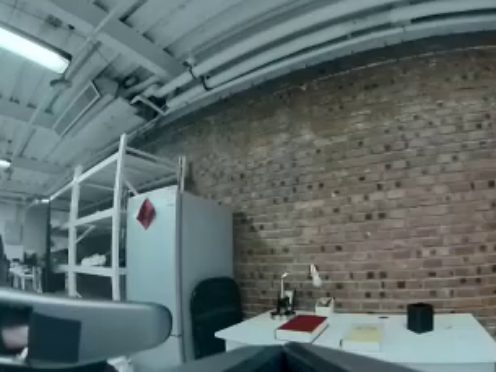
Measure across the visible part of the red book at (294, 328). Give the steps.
Real size ≈ 20.9 cm
Endpoints: (277, 328), (324, 328)
Apparent size = 324 − 277 = 47 px
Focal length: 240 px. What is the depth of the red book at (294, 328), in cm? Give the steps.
Depth = focal length × real size ÷ apparent size = 240 × 20.9 ÷ 47 = 106.7 cm
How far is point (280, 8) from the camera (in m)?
1.491
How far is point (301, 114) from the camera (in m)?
1.677
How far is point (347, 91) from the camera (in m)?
1.534
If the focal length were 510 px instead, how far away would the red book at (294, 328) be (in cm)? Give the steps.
Depth = focal length × real size ÷ apparent size = 510 × 20.9 ÷ 47 = 226.8 cm
